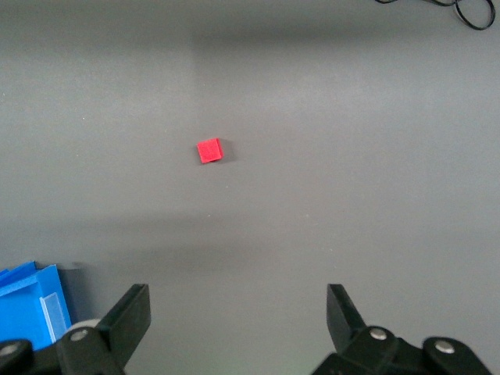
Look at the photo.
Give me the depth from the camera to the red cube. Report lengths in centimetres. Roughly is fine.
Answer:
55 cm
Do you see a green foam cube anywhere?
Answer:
No
